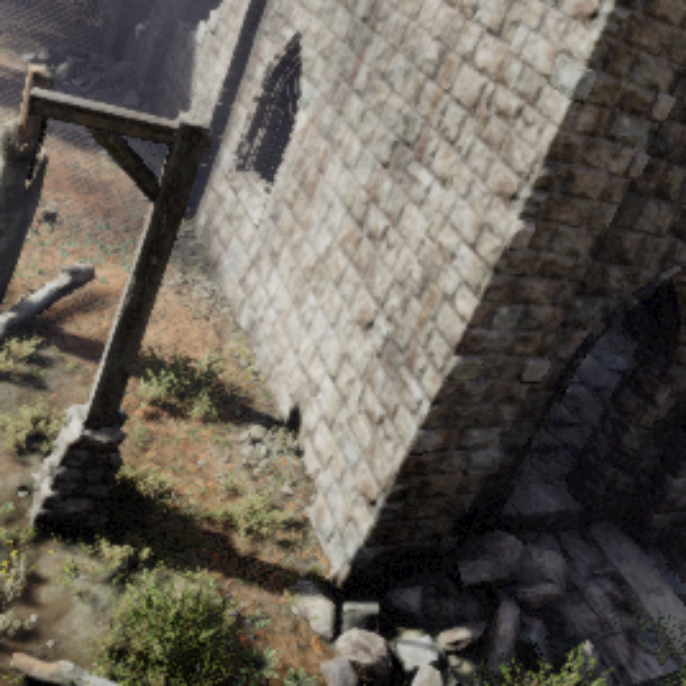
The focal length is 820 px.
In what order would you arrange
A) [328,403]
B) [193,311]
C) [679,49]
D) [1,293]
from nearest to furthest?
[679,49] → [328,403] → [1,293] → [193,311]

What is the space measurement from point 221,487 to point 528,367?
424 centimetres

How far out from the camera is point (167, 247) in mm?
8650

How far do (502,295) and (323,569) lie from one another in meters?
4.01

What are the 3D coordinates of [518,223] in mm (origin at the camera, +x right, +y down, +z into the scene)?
(1750, -1174, 7996)

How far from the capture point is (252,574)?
1038 cm

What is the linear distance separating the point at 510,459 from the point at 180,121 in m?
6.02

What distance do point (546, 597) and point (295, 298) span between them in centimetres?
554

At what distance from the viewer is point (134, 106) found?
20887mm

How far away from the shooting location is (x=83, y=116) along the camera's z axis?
778cm

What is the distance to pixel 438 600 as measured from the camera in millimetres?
10402

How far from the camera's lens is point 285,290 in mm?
13499

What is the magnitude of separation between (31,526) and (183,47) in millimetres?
12809

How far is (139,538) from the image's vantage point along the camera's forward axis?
33.5ft

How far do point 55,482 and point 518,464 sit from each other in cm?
534

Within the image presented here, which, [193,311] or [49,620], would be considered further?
[193,311]

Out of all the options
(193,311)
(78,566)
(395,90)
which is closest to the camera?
(78,566)

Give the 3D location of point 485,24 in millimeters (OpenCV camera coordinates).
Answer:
(1642, -3745, 9085)

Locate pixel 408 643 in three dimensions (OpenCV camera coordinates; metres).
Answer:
(0.81, 3.12, 9.76)

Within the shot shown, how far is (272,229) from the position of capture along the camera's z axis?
1419cm

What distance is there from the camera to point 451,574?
10704 mm

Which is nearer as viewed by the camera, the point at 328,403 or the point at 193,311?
the point at 328,403

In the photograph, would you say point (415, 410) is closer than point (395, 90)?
Yes
